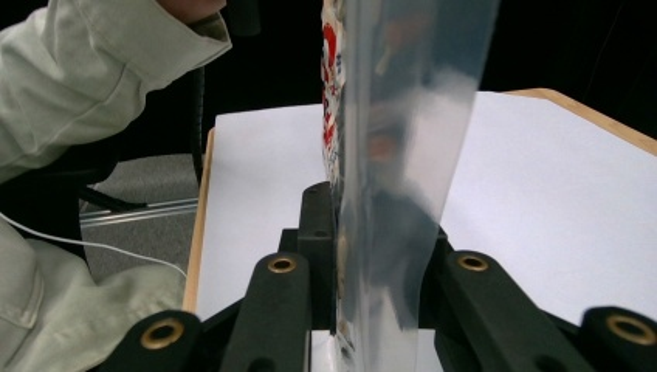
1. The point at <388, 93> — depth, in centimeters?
5.3 cm
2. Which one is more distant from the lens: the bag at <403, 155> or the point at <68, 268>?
the point at <68, 268>
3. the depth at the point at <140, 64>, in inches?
11.3 in
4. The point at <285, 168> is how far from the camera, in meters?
0.382 m
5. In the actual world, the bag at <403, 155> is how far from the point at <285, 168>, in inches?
13.0 in
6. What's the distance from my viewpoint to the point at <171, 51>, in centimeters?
28.3 cm
